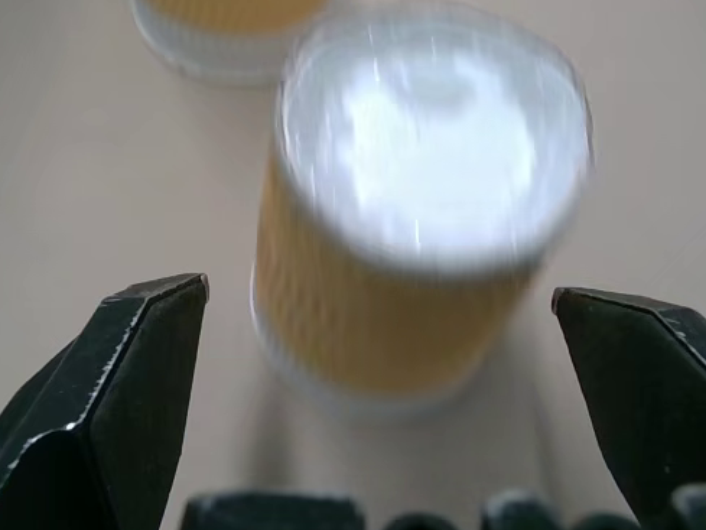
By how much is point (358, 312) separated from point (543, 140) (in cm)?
4.5

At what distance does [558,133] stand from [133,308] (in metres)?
0.077

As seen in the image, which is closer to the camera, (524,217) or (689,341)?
(689,341)

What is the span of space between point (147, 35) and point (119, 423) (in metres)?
0.159

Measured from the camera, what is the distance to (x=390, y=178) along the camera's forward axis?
95mm

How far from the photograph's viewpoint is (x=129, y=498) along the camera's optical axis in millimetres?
64

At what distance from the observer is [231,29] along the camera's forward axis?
0.559ft

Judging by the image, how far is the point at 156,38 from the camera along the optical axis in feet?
0.595

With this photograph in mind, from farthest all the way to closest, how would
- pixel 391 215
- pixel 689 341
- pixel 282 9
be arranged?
pixel 282 9 → pixel 391 215 → pixel 689 341

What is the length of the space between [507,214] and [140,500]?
68 millimetres

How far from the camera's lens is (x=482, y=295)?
10.2cm

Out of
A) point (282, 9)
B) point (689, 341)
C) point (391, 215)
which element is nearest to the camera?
point (689, 341)

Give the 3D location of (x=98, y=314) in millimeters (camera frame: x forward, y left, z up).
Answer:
(71, 32, -6)

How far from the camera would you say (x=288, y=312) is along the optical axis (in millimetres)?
123

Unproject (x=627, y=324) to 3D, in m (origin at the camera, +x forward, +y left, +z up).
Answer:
(0.082, -0.039, -0.008)

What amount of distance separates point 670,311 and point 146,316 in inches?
2.72

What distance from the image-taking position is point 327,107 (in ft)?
0.325

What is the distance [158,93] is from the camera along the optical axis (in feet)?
0.607

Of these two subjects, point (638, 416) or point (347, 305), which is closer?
point (638, 416)

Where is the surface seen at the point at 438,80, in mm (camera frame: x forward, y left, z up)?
(103, -15, 33)

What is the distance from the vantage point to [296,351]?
0.133 meters

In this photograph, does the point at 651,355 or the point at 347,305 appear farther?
the point at 347,305

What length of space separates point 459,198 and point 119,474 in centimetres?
6.4
